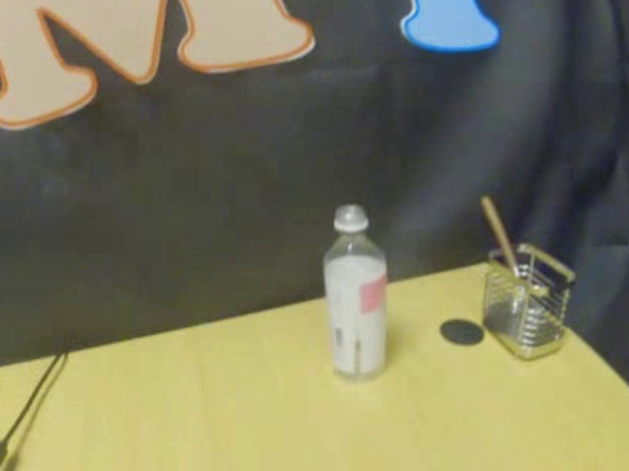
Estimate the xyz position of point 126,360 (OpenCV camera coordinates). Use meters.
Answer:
(-0.236, 0.178, 0.568)

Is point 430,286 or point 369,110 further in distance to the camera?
point 430,286

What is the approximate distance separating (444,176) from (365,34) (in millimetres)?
227

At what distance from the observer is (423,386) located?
0.498 meters

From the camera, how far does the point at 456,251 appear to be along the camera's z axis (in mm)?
713

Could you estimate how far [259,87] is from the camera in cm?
53.2

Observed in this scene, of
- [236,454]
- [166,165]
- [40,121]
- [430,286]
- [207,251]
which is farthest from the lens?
[430,286]

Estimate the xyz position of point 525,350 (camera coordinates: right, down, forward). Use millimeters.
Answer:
(253, 124, 520)

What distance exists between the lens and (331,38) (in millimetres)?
535

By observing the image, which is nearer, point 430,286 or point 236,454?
point 236,454

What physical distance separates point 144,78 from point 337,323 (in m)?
0.351

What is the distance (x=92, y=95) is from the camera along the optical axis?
475 millimetres

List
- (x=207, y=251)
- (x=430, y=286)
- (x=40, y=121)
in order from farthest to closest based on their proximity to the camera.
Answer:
(x=430, y=286)
(x=207, y=251)
(x=40, y=121)

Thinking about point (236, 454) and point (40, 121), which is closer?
point (236, 454)

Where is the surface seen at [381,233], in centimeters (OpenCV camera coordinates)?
(9.1, -0.6, 66.1)

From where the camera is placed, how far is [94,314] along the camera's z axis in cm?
57.4

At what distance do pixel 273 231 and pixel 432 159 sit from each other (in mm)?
241

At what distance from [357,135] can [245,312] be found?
30.1cm

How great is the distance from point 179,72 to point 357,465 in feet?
1.556

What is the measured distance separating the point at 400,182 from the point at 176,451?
45.2 cm

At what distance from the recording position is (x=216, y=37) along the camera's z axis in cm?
49.6

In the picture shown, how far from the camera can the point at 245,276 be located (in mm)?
624

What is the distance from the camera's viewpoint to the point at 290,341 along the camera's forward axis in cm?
58.9
